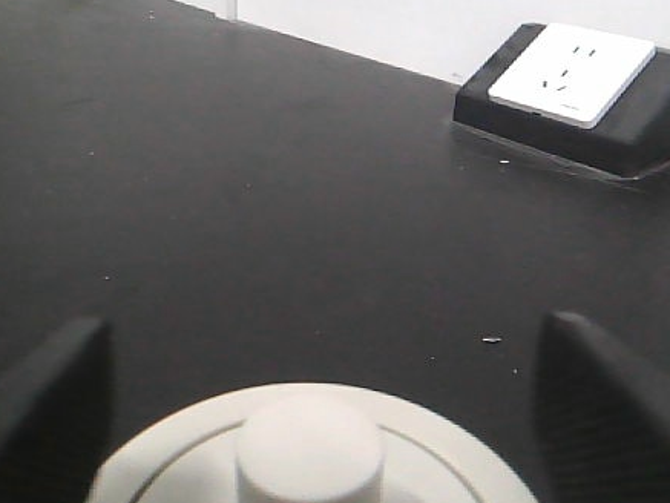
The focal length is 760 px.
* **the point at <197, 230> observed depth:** 394 mm
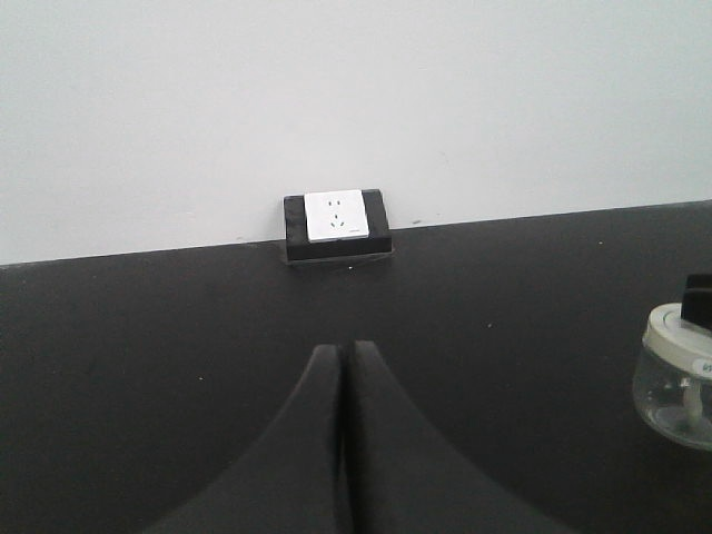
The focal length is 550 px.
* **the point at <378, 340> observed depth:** 548 mm
